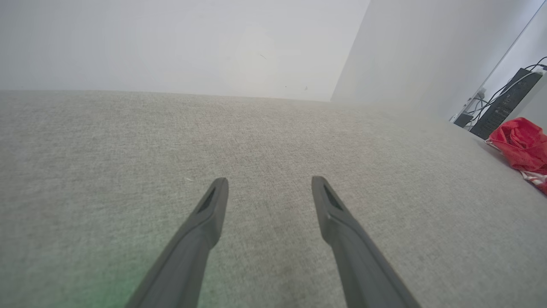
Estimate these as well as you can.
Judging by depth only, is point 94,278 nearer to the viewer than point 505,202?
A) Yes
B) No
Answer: A) Yes
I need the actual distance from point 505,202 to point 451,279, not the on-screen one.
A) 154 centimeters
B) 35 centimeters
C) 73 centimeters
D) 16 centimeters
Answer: D) 16 centimeters
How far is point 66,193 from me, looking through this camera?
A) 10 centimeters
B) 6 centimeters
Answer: A) 10 centimeters
